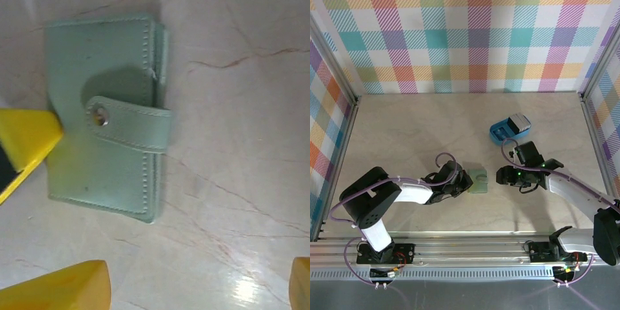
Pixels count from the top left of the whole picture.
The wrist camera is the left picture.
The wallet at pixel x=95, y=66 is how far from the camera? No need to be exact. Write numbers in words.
seven inches
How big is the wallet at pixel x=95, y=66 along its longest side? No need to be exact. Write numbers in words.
four inches
